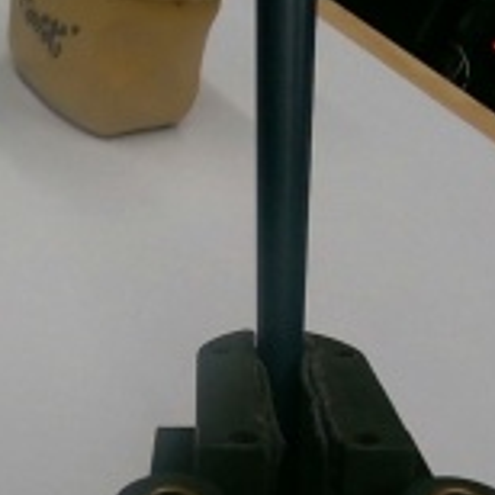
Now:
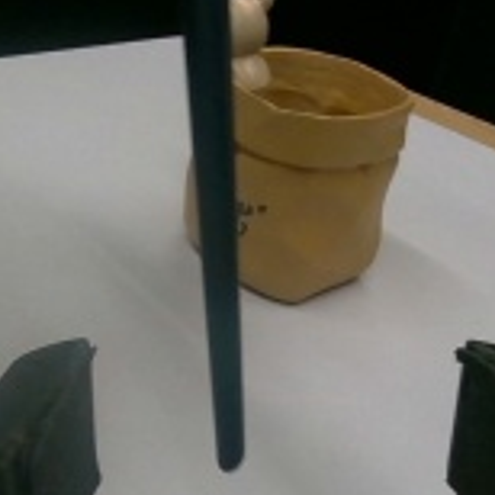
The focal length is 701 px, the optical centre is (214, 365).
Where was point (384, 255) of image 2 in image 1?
[203, 107]
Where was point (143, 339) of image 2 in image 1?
out of view
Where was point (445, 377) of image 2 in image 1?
[233, 223]
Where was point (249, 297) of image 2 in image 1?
[57, 122]
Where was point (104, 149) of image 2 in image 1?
out of view
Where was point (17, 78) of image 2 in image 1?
out of view
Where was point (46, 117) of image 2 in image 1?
out of view
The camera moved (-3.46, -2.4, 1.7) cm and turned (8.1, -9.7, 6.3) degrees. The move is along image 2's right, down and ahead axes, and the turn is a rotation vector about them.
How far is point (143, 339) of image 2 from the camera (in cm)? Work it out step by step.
Match in image 1: out of view, so can't triangulate
Depth ≈ 25.4 cm
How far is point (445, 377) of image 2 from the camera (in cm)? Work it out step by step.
Match in image 1: (233, 223)
Lens distortion: small
With the camera's turn undone = (233, 223) rotated by (-8.1, 9.7, -6.3) degrees = (342, 315)
Disparity in x = 342 - 445 = -103 px
Pixels from centre = 342 - 214 = 128 px
Depth = (focal length · move right - pixels from centre · move ahead) / disparity = (701 · (-3.46) - 128 · 1.7) / (-103) = (-2425.46 - 217.6) / (-103) = -2643.06 / (-103) = 25.7 cm
